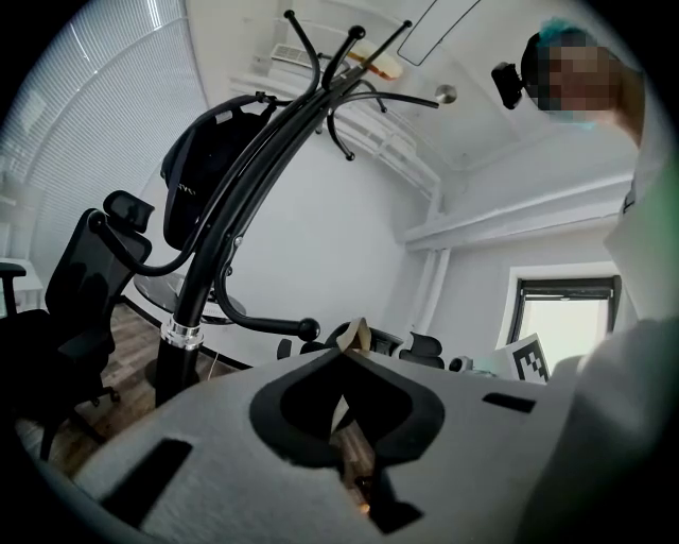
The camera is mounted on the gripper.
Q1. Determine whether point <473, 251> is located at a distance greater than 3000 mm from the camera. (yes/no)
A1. No

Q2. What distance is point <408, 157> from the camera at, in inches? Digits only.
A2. 59.5

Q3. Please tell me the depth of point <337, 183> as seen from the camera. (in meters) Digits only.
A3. 1.751

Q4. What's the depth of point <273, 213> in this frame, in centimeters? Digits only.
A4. 152.1

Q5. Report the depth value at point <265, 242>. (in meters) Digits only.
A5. 1.483

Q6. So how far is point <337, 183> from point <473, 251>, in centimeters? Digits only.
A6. 167.0

